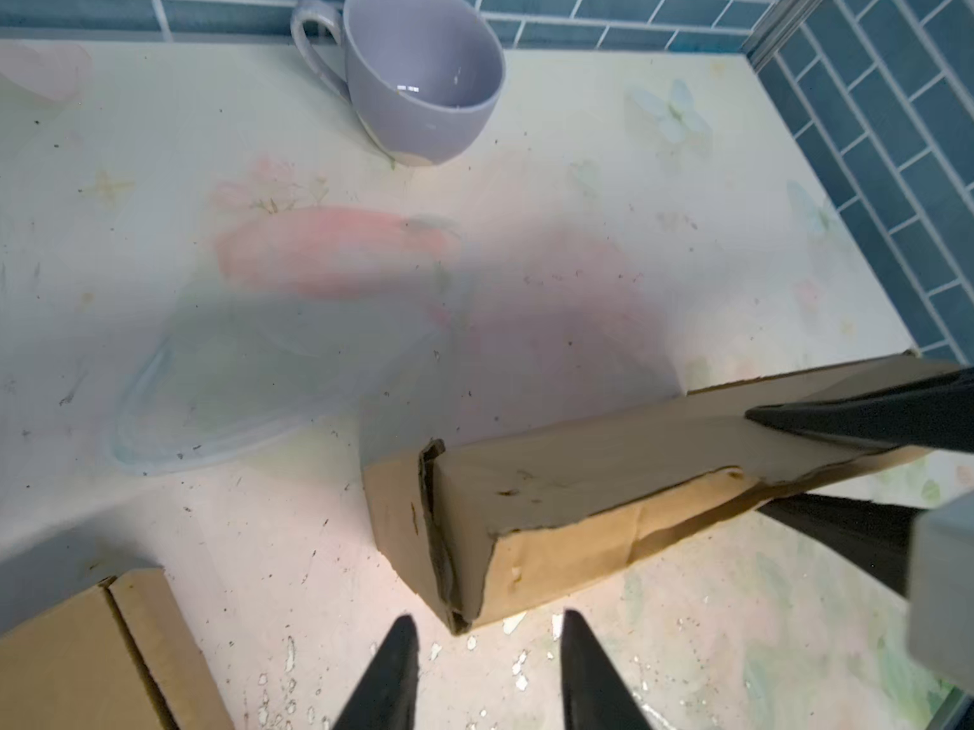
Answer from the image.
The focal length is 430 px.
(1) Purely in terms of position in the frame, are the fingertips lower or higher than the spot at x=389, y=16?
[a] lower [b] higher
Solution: a
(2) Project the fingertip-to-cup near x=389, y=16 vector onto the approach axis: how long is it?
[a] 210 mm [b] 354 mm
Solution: b
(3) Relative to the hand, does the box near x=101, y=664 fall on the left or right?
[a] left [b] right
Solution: a
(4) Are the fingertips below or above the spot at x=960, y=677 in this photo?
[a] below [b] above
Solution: b
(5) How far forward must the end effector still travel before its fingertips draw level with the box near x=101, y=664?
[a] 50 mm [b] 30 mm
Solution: a
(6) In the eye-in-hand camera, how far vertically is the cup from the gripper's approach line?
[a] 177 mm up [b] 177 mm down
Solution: a
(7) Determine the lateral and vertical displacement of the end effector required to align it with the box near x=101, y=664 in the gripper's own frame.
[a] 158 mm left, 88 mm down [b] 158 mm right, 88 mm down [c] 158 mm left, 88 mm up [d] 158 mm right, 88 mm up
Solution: a
